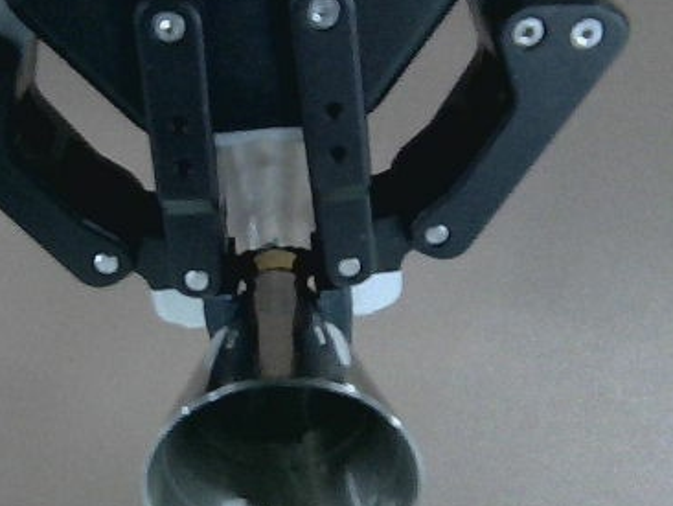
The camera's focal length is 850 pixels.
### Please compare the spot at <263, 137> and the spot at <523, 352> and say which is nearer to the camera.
The spot at <263, 137>.

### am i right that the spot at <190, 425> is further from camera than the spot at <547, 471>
No.

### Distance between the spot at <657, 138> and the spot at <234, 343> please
269 millimetres.

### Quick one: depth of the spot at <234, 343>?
151 millimetres.

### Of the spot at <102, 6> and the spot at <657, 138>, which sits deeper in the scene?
The spot at <657, 138>.

